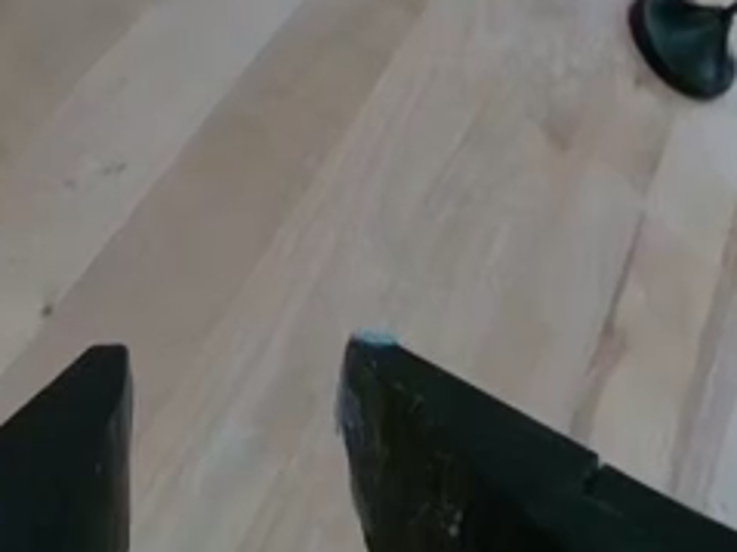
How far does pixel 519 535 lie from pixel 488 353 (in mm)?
350

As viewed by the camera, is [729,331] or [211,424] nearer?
[211,424]

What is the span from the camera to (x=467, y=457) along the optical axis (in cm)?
8.1

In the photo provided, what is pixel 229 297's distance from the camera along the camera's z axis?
36.0 centimetres

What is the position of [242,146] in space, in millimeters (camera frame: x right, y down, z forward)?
(-50, -51, 390)

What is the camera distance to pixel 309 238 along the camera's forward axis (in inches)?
15.40

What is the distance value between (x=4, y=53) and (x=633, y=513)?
0.323m

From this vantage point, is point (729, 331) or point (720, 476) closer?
point (720, 476)

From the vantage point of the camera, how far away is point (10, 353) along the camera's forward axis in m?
0.304

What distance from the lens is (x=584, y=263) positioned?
1.555 ft

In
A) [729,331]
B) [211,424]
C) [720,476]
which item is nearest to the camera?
[211,424]

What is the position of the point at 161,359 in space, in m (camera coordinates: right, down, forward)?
(-0.070, 0.028, 0.335)

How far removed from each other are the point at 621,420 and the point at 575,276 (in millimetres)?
64

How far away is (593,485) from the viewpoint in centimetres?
7.8

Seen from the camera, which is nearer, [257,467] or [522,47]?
[257,467]

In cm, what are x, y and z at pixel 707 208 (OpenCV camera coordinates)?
(16.2, -3.5, 54.3)

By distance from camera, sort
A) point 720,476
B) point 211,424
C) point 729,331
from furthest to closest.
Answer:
point 729,331, point 720,476, point 211,424

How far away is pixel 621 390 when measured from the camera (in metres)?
0.455

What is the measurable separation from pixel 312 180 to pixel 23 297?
0.135 metres

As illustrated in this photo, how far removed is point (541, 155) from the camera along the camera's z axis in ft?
1.604

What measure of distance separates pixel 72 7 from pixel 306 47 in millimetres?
107

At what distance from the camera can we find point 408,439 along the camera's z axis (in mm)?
90

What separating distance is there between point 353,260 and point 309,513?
0.102 meters
